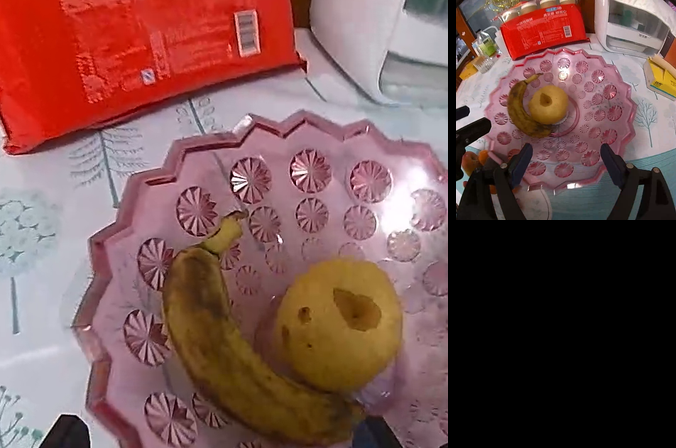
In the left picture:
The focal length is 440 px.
I need to know if the spotted banana at (233, 348) is closer than 8 cm to the camera. (Y/N)
N.
Range to the spot at (57, 301)?
25.9 cm.
Which one is closer up, the yellow pear at (343, 326) or the red cup package at (134, 28)?
The yellow pear.
Which is nearest the camera out of the spot at (61, 157) and the spot at (280, 438)?
The spot at (280, 438).
